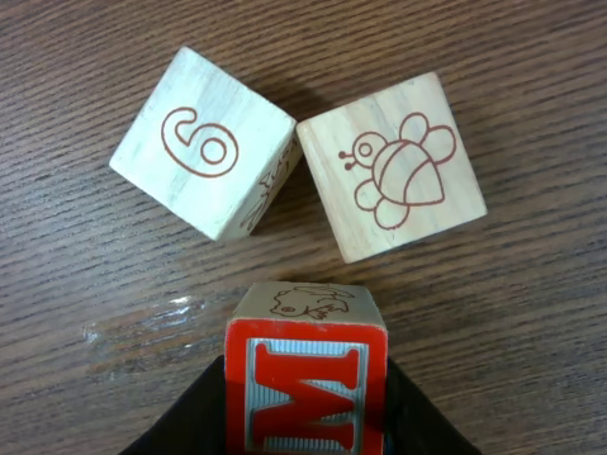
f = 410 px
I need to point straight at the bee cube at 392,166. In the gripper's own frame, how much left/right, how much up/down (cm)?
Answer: It's 1.7 cm to the right and 4.8 cm up.
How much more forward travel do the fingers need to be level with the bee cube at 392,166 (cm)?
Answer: The bee cube at 392,166: 0.7 cm.
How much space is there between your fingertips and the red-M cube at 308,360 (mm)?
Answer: 20 mm from the fingertips.
